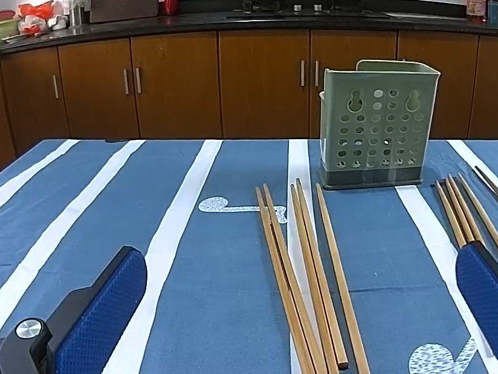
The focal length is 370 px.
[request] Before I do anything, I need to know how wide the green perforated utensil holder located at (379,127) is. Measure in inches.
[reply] 5.2 in.
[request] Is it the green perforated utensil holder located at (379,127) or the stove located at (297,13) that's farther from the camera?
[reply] The stove.
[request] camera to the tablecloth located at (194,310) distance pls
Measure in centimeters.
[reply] 25.4 cm.
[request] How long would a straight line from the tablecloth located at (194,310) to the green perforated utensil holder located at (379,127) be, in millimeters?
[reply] 276 mm.
